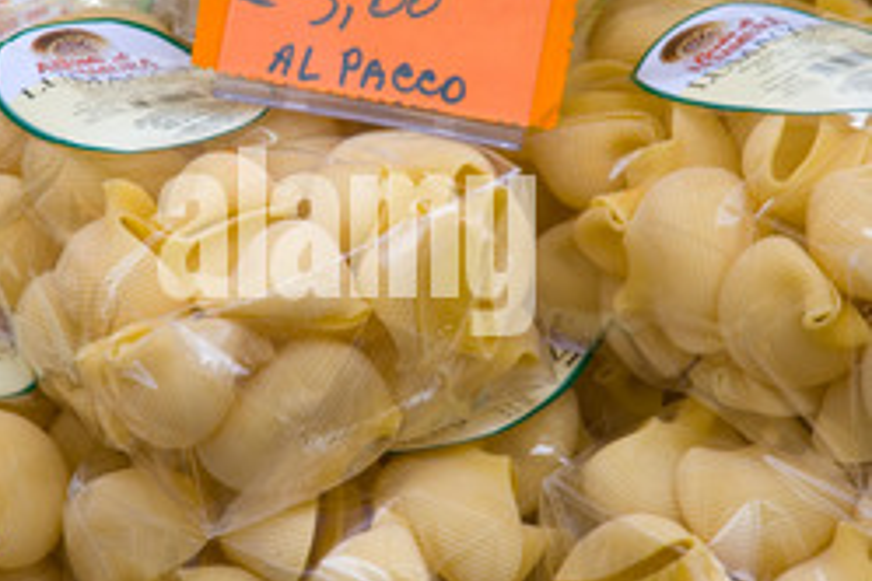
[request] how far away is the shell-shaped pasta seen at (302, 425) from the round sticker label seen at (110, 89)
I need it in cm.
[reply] About 12.5 centimetres
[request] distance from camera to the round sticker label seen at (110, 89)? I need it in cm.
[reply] About 73.7 centimetres
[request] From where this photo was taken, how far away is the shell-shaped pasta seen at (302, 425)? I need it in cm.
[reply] About 66.7 centimetres
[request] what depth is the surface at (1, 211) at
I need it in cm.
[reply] About 72.0 centimetres
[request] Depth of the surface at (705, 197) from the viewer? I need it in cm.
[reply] About 67.9 centimetres
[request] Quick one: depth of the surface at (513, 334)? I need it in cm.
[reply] About 69.1 centimetres
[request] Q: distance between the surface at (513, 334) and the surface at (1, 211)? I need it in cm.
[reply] About 14.2 centimetres
